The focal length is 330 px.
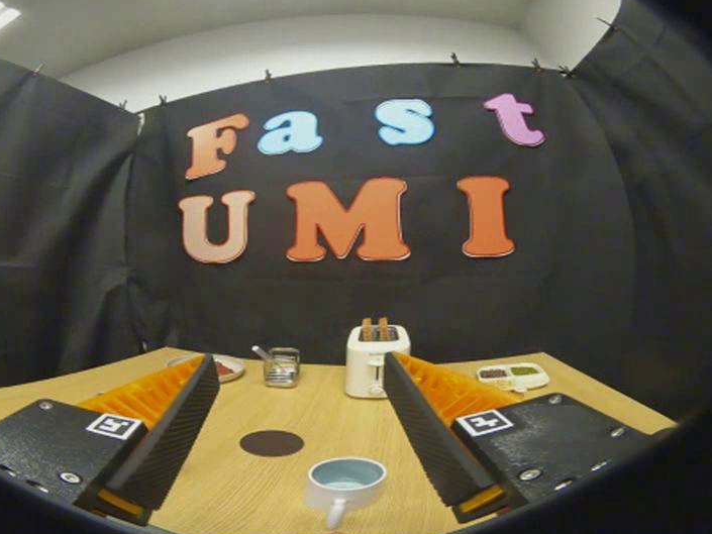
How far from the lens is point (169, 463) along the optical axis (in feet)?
0.223

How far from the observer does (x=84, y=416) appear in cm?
5.8

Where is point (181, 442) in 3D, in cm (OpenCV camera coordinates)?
(-5.0, 6.6, 8.0)

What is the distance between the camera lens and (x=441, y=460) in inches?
2.99

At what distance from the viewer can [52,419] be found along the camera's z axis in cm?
5.0

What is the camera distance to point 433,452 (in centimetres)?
8.2

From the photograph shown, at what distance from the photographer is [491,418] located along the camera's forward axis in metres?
0.078

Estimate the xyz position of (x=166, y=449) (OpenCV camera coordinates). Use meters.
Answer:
(-0.049, 0.061, 0.068)

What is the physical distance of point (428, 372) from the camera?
0.408 feet

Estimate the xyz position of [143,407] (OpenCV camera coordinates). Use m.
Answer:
(-0.064, 0.054, 0.081)

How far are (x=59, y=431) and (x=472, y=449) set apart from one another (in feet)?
0.344

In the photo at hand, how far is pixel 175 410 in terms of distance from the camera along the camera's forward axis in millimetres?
82

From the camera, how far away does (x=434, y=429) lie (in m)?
0.083
